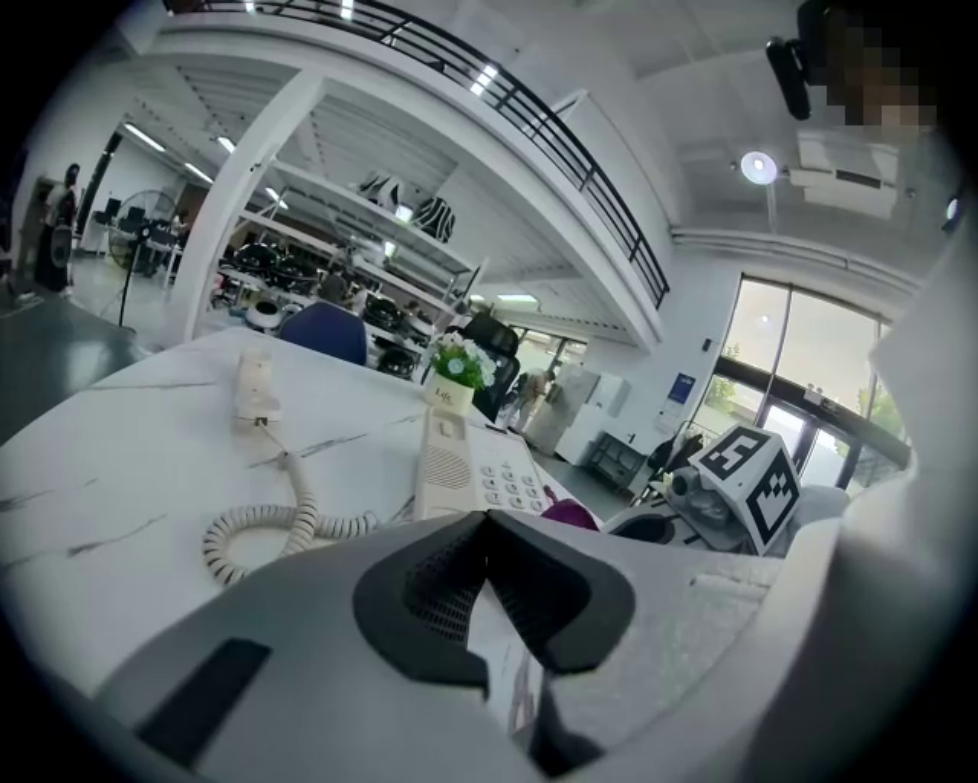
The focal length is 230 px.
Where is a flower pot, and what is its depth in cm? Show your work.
Position in the image: (446, 395)
Edges: (427, 385), (470, 405)
Size in the image = √((470 − 427)² + (405 − 385)²) = 47 px
Actual size ≈ 11.7 cm
Depth = focal length × actual size ÷ size in the image = 230 × 11.7 ÷ 47 = 57.3 cm
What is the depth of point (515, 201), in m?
1.729
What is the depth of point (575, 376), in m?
4.057
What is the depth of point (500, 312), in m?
5.575
